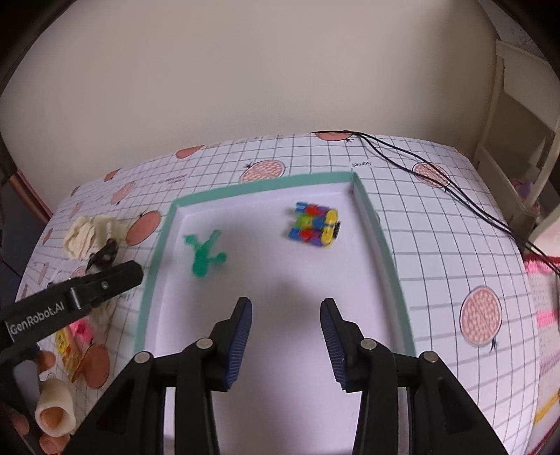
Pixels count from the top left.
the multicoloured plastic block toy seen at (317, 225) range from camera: 19 cm.
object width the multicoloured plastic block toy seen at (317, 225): 4 cm.
